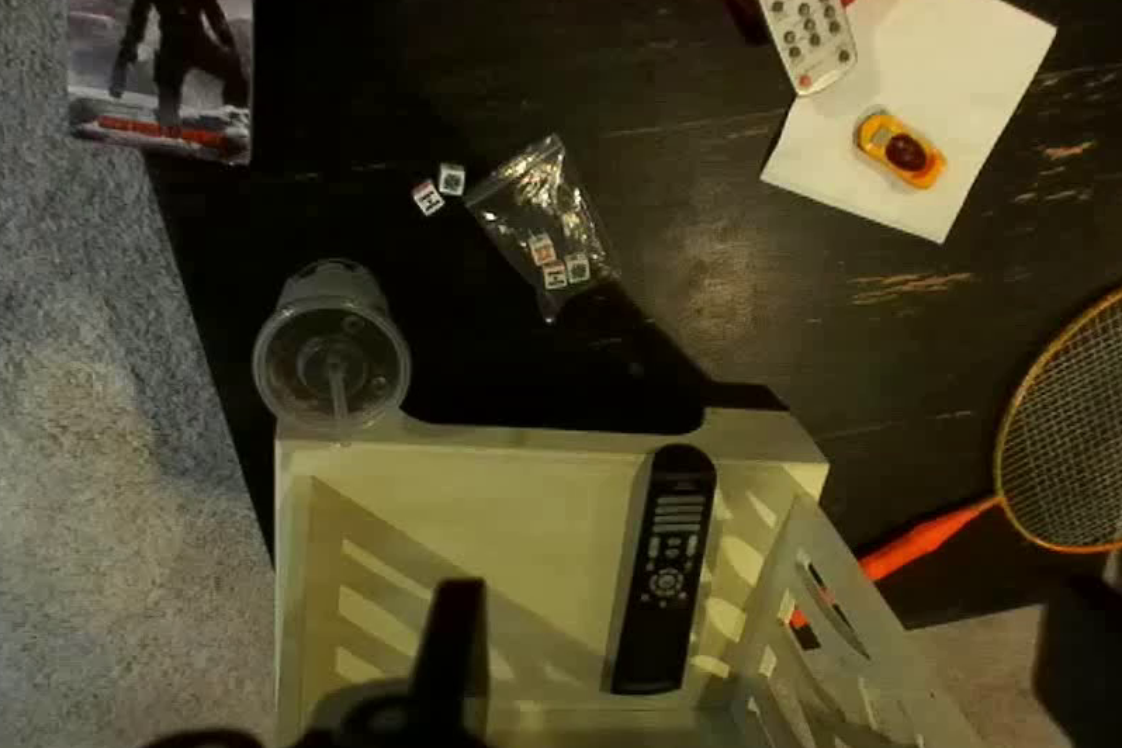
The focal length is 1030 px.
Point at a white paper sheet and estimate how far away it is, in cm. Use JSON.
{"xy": [955, 45], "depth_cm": 73.2}
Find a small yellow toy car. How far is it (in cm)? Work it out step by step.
Pixel: (893, 144)
Endpoints: (861, 122), (937, 175)
Size in the image = sqrt((937 - 861)**2 + (175 - 122)**2) = 93 px
True size ~ 7.1 cm
Depth = focal length * true size / size in the image = 1030 * 7.1 / 93 = 78.6 cm
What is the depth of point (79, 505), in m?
1.665
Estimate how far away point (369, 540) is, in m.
0.766
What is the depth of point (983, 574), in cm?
102.7
